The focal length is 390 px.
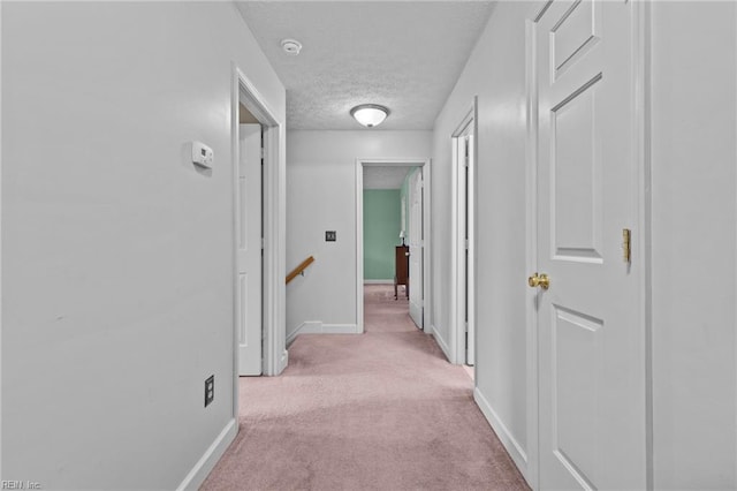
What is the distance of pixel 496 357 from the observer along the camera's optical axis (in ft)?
6.67

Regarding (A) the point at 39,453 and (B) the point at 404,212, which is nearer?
(A) the point at 39,453

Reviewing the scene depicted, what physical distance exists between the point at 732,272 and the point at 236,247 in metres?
1.87

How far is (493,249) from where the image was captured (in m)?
2.11

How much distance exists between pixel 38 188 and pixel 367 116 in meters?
2.95

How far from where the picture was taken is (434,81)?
2.97 m

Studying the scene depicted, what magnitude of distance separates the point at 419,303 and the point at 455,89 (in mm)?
2468

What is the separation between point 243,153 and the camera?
2.94 m

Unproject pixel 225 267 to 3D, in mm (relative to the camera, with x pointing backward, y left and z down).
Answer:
(-1860, 690, 108)

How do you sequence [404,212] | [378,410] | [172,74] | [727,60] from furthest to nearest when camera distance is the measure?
[404,212] → [378,410] → [172,74] → [727,60]

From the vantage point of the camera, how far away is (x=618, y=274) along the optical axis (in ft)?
3.37

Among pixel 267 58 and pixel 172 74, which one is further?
pixel 267 58

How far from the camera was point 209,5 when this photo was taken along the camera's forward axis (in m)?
1.68

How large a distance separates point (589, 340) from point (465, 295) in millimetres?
2097

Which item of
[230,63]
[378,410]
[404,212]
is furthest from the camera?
[404,212]

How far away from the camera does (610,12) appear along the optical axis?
3.39ft

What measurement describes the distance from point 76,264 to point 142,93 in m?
0.56

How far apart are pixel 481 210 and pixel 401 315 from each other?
3.24 metres

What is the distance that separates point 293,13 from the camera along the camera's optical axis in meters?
2.08

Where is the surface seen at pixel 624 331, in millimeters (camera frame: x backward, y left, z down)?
(-1004, -665, 223)

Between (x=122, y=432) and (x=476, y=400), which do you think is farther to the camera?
(x=476, y=400)

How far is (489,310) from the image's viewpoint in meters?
2.18

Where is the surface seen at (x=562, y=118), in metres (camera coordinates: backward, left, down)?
(-1.32, -0.66, -0.43)
